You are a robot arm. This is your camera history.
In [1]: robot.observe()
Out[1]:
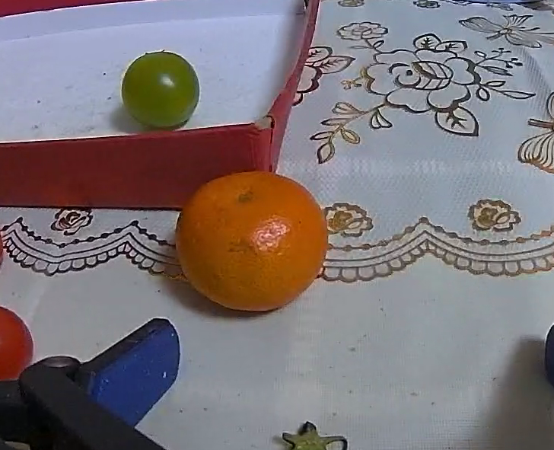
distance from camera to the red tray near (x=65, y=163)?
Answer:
Around 196 mm
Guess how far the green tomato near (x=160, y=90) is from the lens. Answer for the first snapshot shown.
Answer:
Around 231 mm
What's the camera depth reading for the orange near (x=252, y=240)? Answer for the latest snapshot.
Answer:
Around 153 mm
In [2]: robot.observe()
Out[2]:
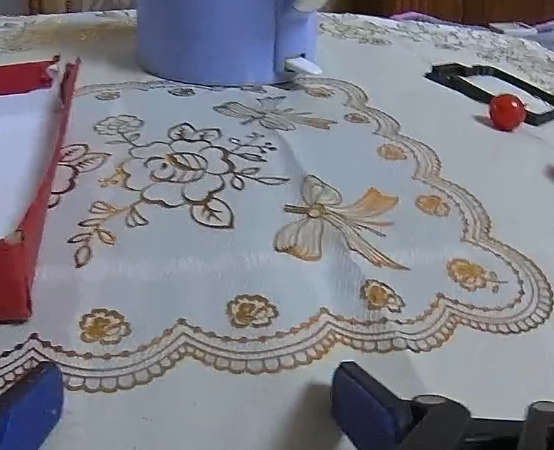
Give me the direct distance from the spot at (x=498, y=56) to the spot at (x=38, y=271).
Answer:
Around 559 mm
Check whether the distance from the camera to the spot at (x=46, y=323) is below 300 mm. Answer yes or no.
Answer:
Yes
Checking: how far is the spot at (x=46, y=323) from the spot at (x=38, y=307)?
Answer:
Around 10 mm
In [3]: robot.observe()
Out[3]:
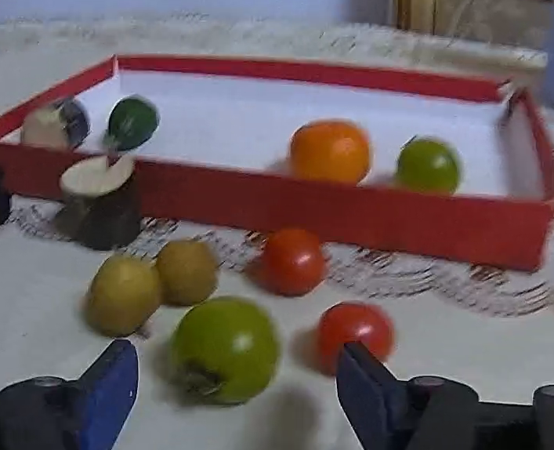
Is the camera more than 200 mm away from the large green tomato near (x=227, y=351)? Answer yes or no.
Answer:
No
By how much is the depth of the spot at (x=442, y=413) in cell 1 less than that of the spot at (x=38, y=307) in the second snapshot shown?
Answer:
44 mm
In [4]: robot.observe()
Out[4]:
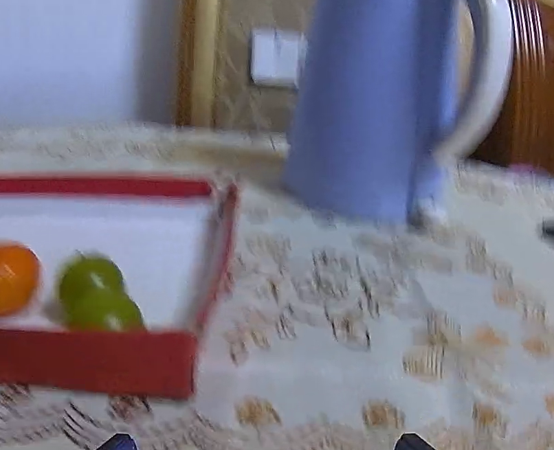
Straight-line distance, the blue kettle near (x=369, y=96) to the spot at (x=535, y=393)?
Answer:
Around 252 mm
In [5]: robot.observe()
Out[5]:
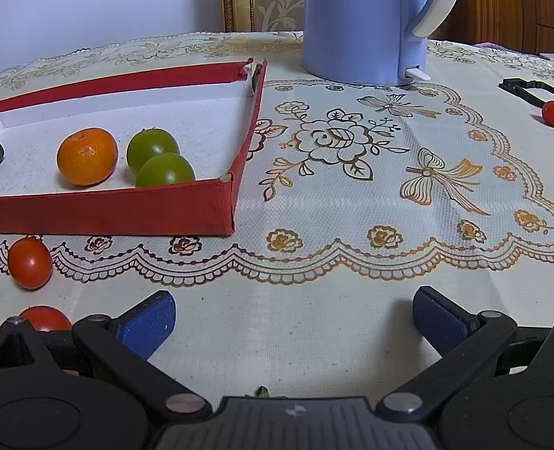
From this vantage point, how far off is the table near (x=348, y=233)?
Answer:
Around 192 mm
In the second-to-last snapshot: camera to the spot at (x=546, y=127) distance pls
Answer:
Around 981 mm
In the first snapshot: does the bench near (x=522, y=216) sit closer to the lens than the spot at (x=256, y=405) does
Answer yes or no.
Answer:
No
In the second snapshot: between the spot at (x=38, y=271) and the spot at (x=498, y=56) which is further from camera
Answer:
The spot at (x=498, y=56)
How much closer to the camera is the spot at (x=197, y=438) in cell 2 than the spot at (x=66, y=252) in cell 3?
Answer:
116 mm
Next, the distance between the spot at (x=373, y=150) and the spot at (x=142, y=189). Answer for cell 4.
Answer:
Around 178 mm
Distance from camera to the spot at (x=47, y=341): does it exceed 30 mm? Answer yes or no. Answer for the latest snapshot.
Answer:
Yes
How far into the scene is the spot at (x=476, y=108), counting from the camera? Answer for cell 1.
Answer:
Around 245 mm
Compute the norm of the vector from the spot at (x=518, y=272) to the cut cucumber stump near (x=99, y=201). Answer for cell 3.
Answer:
Around 189 mm
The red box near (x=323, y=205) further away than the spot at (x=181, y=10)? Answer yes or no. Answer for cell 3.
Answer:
No
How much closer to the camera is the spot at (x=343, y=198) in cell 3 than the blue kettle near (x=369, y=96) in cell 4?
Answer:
135 mm
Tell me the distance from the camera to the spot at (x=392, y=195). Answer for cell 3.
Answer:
Around 246 mm
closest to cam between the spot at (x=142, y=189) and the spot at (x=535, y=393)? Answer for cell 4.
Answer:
The spot at (x=535, y=393)
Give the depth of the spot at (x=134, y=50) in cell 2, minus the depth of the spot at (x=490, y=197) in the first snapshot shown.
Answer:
251 mm
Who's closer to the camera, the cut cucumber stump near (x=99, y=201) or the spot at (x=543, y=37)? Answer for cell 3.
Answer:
The cut cucumber stump near (x=99, y=201)
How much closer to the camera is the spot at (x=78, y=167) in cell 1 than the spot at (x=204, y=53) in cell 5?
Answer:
282 mm
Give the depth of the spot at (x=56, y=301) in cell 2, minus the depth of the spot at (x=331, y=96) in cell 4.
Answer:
-220 mm
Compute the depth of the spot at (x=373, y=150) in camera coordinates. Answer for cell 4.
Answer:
Around 399 mm
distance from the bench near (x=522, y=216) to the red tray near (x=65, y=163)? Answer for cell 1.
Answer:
Around 164 mm
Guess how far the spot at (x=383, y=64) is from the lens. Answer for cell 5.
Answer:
Around 347 mm
